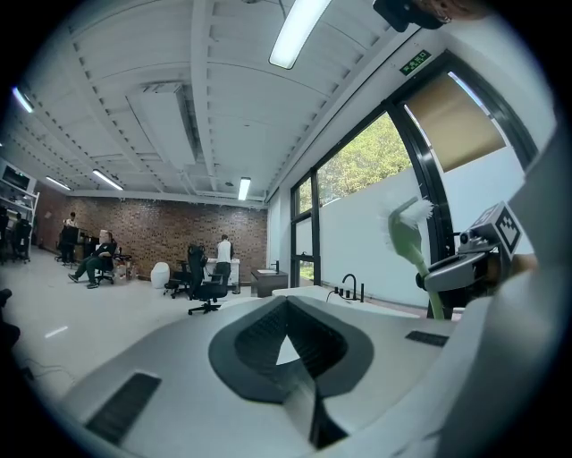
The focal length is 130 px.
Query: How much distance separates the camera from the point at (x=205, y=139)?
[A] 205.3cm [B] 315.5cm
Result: [A]
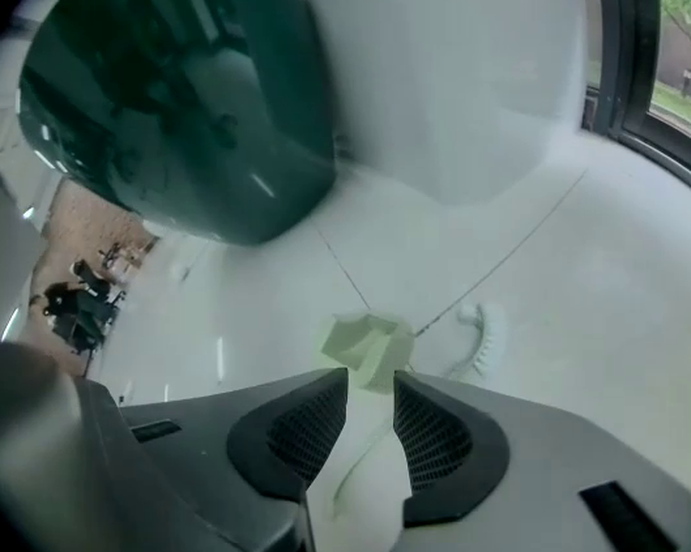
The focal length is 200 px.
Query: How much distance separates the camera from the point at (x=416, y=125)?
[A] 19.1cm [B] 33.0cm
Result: [B]
